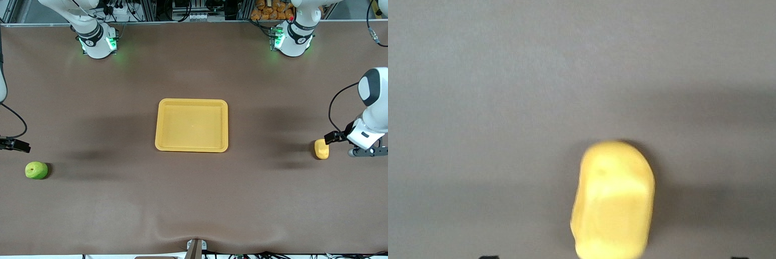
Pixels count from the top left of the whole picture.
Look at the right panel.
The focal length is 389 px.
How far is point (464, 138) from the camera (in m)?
0.30
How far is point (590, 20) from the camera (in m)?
0.29
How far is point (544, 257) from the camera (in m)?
0.32
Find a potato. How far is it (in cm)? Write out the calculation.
Location: (612, 217)
Opposite edges: (574, 200), (652, 211)
Size in pixels = sqrt((652 - 574)^2 + (211 - 200)^2) = 79 px
True size: about 5.4 cm
Depth = focal length * true size / size in pixels = 389 * 5.4 / 79 = 26.6 cm
